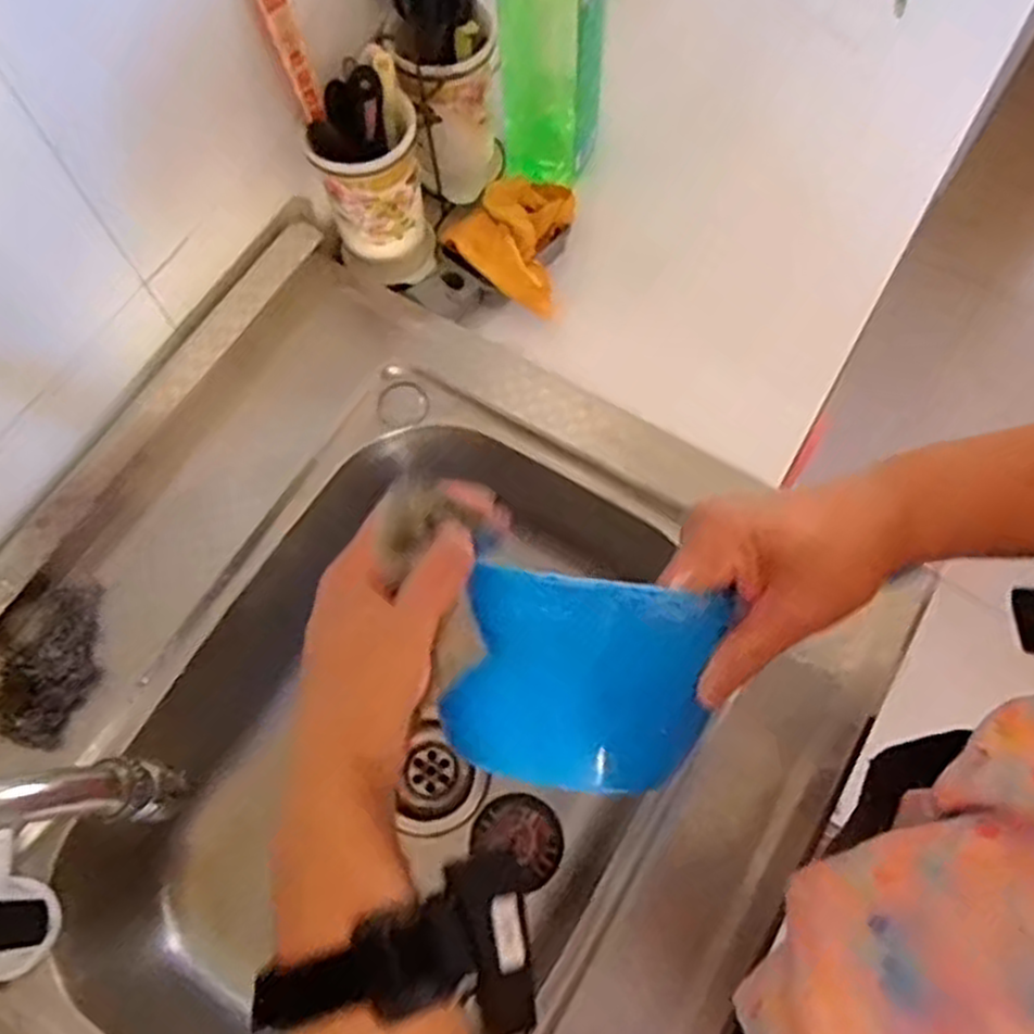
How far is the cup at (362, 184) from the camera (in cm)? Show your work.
Opposite edges: (370, 48), (408, 285)
Real size ≈ 18.6 cm
Size in the image = √((408 - 370)² + (285 - 48)²) = 240 px
Focal length ≈ 840 px
Depth = focal length × real size / size in the image = 840 × 18.6 / 240 = 65.1 cm
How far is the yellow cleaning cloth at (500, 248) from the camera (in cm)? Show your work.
Opposite edges: (566, 187), (537, 316)
Real size ≈ 11.3 cm
Size in the image = √((566 - 537)² + (316 - 187)²) = 132 px
Depth = focal length × real size / size in the image = 840 × 11.3 / 132 = 71.9 cm
